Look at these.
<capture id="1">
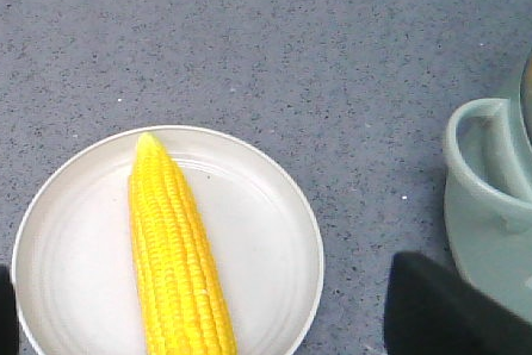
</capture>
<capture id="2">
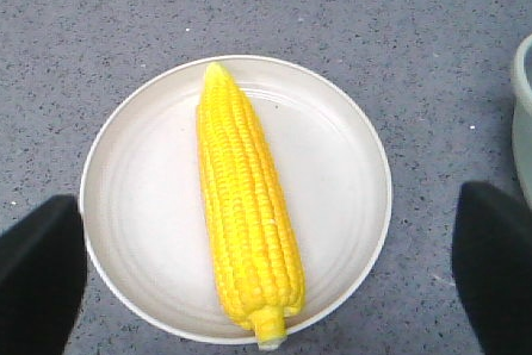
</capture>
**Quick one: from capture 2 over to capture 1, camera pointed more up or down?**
Up

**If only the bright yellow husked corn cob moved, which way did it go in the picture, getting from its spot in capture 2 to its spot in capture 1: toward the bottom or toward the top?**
Toward the bottom

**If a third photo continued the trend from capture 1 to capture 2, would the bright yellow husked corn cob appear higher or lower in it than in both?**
Higher

